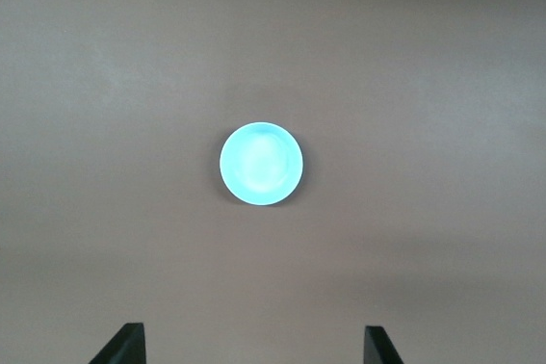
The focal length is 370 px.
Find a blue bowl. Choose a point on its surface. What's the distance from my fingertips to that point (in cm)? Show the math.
Where the fingertips would meet: pixel (258, 333), depth: about 16.4 cm
Blue bowl: pixel (262, 163), depth: about 56.8 cm
Ahead = object depth - fingertip depth = 56.8 - 16.4 = 40.4 cm
Right of the fingertips: about -2.0 cm
Down from the fingertips: about -11.3 cm
Distance = sqrt(ahead^2 + right^2 + down^2) = sqrt(40.4^2 + (-2.0)^2 + (-11.3)^2) = 42.0 cm
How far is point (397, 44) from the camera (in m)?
0.561
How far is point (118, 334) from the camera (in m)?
0.135
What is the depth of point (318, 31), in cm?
55.5
